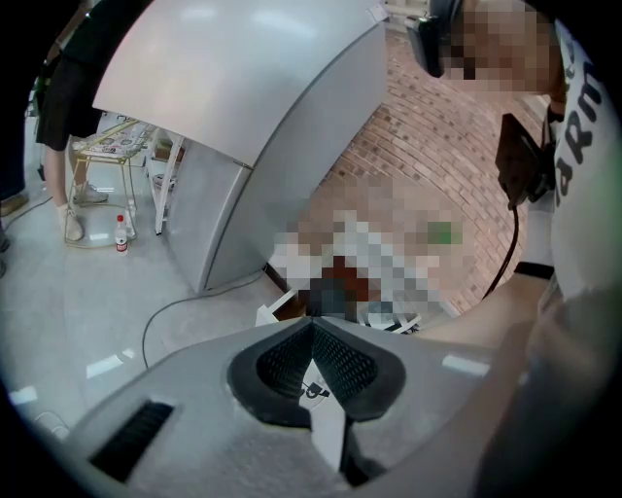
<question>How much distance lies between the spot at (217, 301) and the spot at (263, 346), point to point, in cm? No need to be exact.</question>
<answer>83 cm</answer>
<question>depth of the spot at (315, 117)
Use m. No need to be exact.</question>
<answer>0.44 m</answer>
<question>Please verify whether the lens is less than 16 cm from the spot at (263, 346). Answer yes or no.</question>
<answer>yes</answer>
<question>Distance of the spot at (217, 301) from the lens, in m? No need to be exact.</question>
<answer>0.69 m</answer>
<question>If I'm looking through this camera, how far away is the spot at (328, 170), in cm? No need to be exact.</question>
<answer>81 cm</answer>
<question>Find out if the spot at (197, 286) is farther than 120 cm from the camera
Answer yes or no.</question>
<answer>no</answer>
